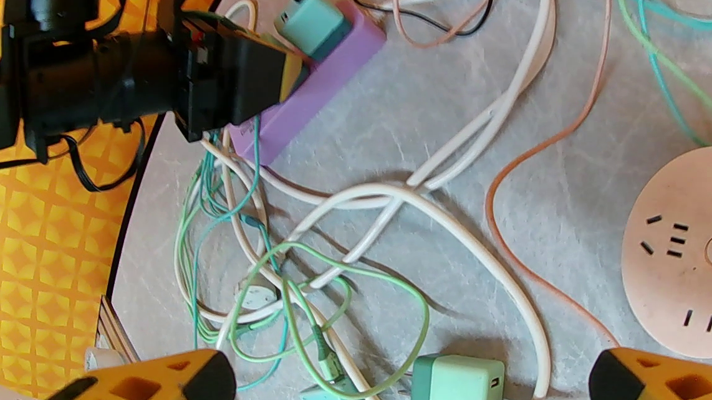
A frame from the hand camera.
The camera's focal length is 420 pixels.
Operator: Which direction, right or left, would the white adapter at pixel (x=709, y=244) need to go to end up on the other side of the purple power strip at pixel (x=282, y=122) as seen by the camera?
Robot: left
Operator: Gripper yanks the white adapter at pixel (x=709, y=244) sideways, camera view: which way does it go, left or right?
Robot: left
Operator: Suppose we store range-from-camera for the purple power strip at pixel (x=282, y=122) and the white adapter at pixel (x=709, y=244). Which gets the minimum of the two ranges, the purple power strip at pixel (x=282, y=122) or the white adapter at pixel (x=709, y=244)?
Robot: the white adapter
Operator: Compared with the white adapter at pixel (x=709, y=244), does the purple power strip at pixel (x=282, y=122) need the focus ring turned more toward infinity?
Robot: yes
